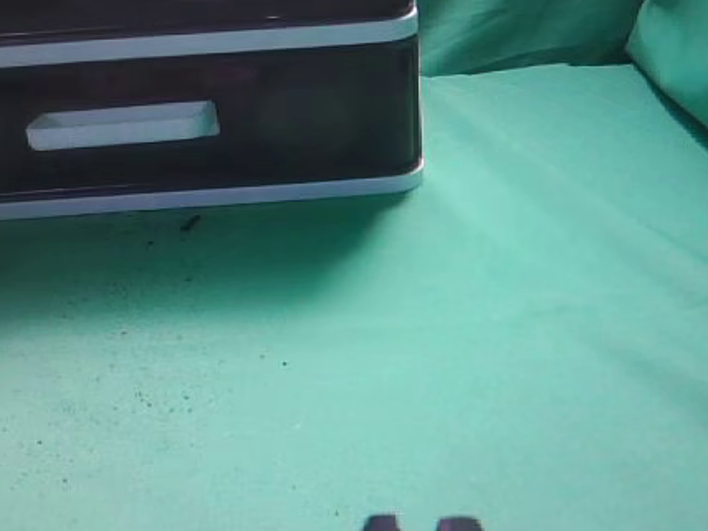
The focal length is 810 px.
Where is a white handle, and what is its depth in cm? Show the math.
Pixel: (184, 119)
Edges: (27, 134), (216, 118)
Apparent size = sqrt((216 - 27)^2 + (134 - 118)^2) = 190 px
Physical size: about 8.9 cm
Distance from the camera = focal length * physical size / apparent size = 810 * 8.9 / 190 = 37.9 cm
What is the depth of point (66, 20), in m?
0.385
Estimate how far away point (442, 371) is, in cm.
34.1
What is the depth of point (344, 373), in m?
0.345
